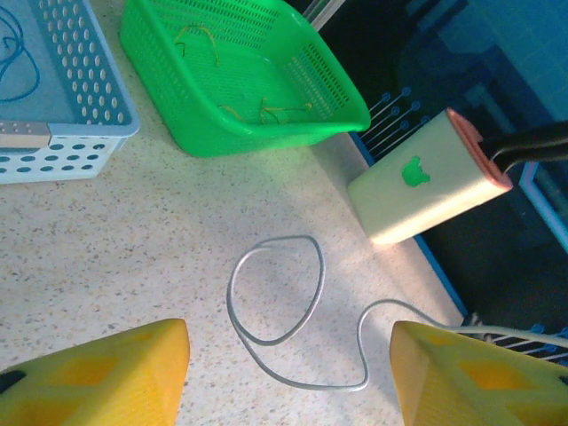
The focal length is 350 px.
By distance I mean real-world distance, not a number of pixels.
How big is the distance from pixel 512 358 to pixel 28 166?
0.990ft

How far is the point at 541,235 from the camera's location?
609 mm

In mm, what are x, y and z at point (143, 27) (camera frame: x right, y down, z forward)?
(-146, -191, 355)

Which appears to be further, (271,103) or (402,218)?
(271,103)

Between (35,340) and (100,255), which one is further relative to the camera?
(100,255)

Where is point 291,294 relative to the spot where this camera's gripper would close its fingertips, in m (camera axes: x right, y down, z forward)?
(0.008, 0.060, 0.306)

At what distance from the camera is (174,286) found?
0.310 meters

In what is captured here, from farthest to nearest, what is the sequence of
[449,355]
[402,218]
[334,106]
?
[334,106]
[402,218]
[449,355]

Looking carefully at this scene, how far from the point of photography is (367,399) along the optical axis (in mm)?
394

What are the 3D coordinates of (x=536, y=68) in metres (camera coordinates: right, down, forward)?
(0.425, -0.242, 0.575)

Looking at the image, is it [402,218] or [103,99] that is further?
[402,218]

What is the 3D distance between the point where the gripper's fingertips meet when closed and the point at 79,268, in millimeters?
236

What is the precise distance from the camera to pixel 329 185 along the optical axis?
0.578m

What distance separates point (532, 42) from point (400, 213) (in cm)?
37.3

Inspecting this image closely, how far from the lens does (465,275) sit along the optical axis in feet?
2.290

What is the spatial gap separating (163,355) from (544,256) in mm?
728

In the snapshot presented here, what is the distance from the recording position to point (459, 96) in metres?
0.653

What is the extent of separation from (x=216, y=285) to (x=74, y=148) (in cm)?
17.1

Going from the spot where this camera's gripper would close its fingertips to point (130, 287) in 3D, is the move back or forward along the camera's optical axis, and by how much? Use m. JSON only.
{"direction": "forward", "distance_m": 0.192}

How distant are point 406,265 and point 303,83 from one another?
1.243 feet

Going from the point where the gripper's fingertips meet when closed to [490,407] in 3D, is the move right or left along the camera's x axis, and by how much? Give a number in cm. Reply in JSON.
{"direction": "right", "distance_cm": 3.2}

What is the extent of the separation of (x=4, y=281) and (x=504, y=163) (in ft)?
1.955

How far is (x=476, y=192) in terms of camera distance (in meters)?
0.470

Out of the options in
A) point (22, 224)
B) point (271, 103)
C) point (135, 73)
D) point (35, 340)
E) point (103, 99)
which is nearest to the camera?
point (35, 340)

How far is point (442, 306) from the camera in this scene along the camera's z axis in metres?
0.627

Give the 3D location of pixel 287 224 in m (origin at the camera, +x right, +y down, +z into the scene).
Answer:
(0.005, 0.016, 0.456)

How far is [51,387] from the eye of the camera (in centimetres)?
6.0
